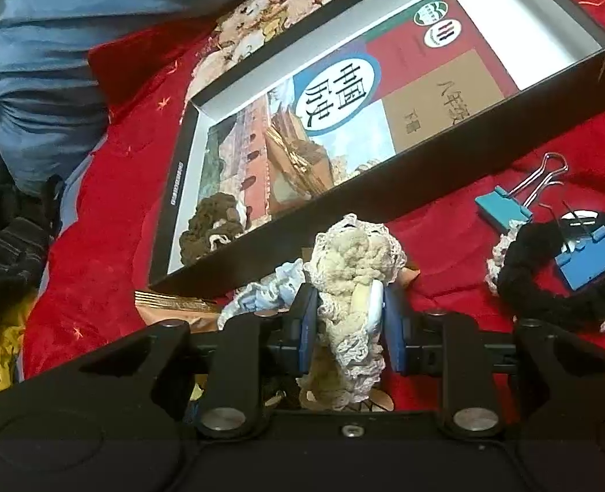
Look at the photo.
The depth of pixel [350, 314] is 13.9 cm.
The depth of pixel [458, 23] is 26.9 cm.
The depth of pixel [245, 142] is 36.9 cm.
The depth of pixel [22, 16] is 54.8 cm.
The depth of pixel [142, 205] is 43.9 cm.
